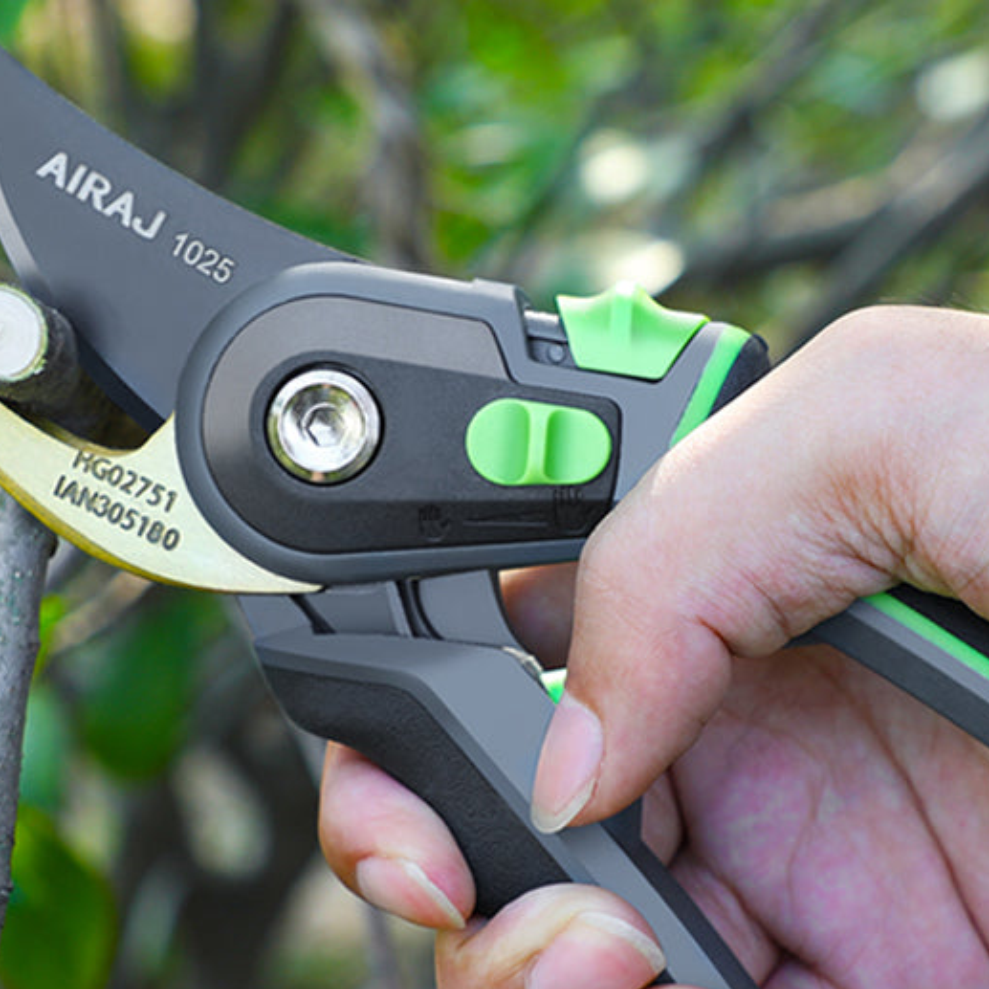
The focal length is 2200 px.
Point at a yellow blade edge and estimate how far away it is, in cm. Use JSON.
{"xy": [27, 452], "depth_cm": 24.2}
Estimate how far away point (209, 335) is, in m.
0.251
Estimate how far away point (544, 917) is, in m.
0.258
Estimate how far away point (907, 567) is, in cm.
25.2
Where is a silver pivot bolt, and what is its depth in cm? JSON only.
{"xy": [324, 425], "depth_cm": 25.4}
